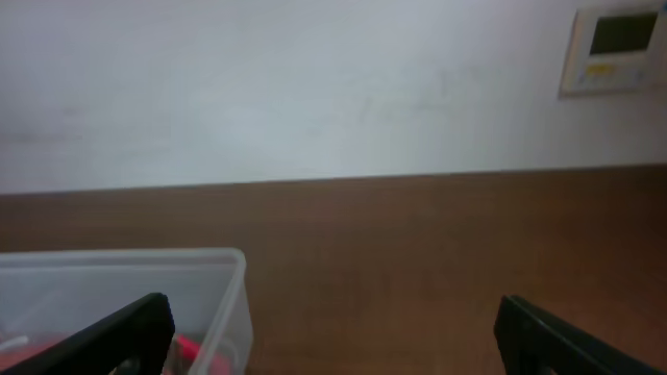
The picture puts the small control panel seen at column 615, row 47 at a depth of 507 millimeters.
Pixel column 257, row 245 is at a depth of 487 millimeters.
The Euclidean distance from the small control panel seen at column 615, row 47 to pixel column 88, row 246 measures 863 millimeters.
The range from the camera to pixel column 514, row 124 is 587 millimeters.
